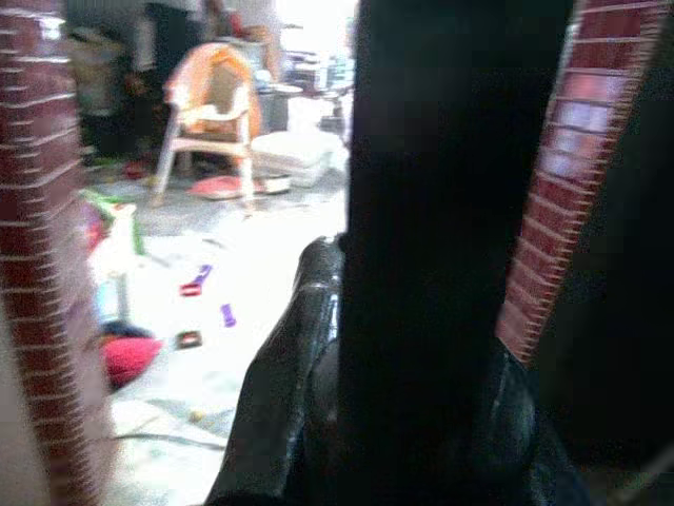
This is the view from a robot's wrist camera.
(1) does the spot at (20, 378) sit closer to the lens than the spot at (134, 444) does
(yes/no)
Solution: yes
(2) Can you tell how far the spot at (490, 103) is from the camera?
Solution: Its depth is about 5.2cm.
(3) The spot at (31, 137) and the spot at (655, 46): how much farther off is the second one?
Solution: It's 13.4cm farther away.
